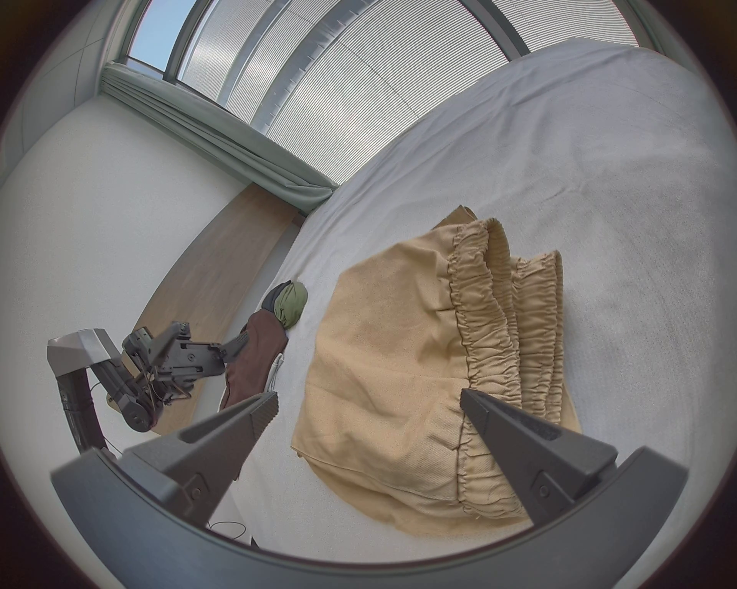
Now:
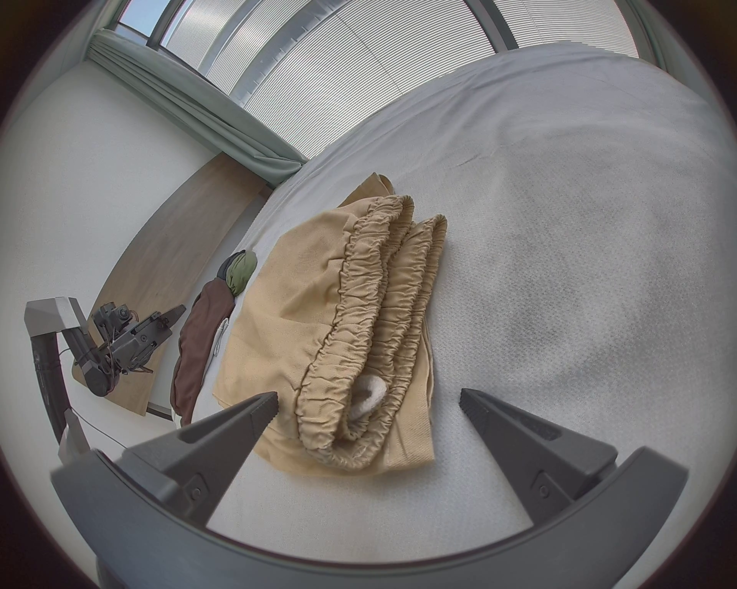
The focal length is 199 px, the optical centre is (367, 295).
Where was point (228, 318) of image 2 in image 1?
[282, 353]
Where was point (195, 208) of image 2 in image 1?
[231, 238]
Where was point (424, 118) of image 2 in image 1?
[475, 139]
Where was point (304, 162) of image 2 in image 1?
[335, 188]
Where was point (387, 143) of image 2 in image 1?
[442, 167]
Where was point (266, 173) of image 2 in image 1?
[298, 201]
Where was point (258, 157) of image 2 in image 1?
[289, 186]
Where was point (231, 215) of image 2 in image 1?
[267, 244]
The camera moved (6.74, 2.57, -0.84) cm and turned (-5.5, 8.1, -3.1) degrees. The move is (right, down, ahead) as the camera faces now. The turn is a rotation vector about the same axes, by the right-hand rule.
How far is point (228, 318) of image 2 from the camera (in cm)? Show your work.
Same point in image 1: (282, 353)
Lens distortion: too large to triangulate
Estimated depth ≈ 39.6 cm
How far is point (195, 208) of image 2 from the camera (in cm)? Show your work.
Same point in image 1: (231, 238)
Lens distortion: too large to triangulate
Estimated depth ≈ 80.5 cm
